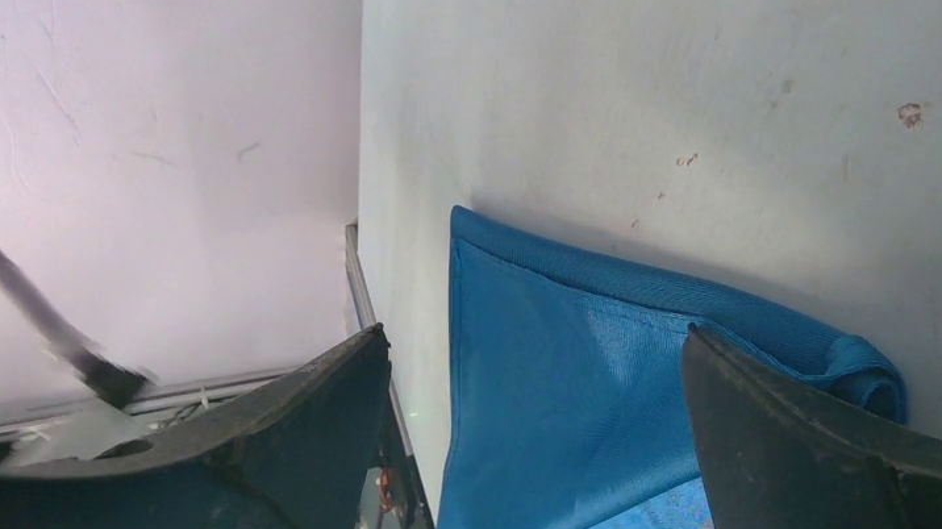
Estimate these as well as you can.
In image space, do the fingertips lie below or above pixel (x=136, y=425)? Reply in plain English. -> In the photo, the fingertips are above pixel (x=136, y=425).
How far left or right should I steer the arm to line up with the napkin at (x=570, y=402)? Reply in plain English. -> Centering the tool tip on the napkin at (x=570, y=402) calls for a sideways translation of 0.5 inches to the right.
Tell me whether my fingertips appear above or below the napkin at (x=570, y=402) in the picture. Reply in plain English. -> In the picture, the fingertips are above the napkin at (x=570, y=402).
